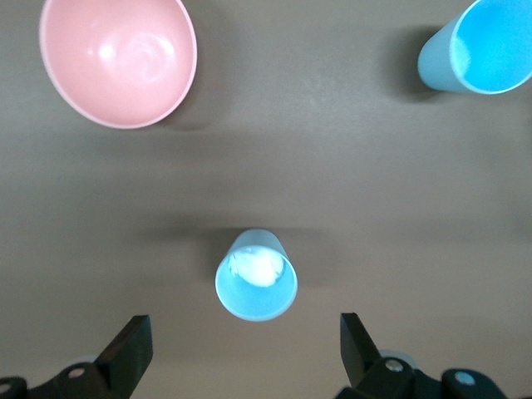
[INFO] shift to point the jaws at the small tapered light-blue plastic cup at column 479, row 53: 8.5 inches to the right / 7.2 inches up
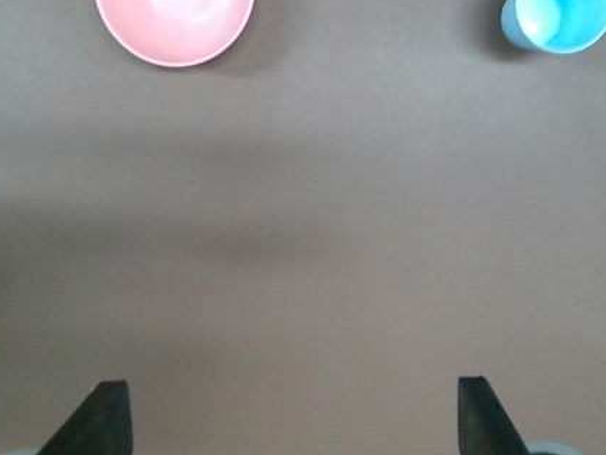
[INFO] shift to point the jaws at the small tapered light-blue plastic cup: 8.4 inches to the right / 6.9 inches up
